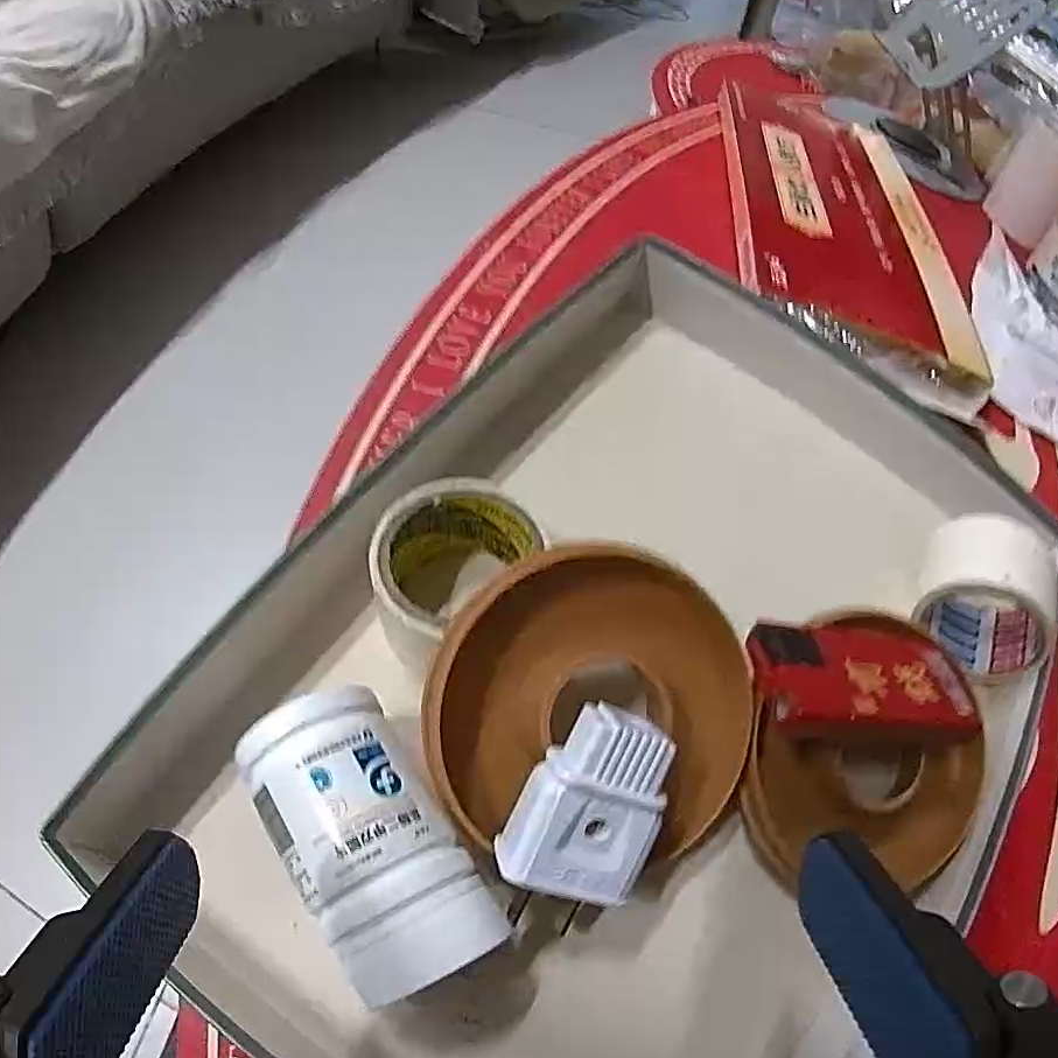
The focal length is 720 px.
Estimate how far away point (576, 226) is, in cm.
29.7
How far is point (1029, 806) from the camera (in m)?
0.200
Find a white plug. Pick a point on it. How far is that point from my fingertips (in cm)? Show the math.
Where the fingertips would meet: pixel (495, 820), depth ≈ 13.1 cm
White plug: pixel (588, 813), depth ≈ 14.7 cm
Ahead = object depth − fingertip depth = 14.7 − 13.1 = 1.6 cm
Right of the fingertips ≈ 2.0 cm
Down from the fingertips ≈ 0.3 cm
Distance = √(ahead² + right² + down²) = √(1.6² + 2.0² + 0.3²) = 2.6 cm
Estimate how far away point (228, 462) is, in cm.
73.4
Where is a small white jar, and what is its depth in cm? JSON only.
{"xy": [400, 903], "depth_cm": 13.8}
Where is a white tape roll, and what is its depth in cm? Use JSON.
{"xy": [990, 576], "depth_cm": 17.5}
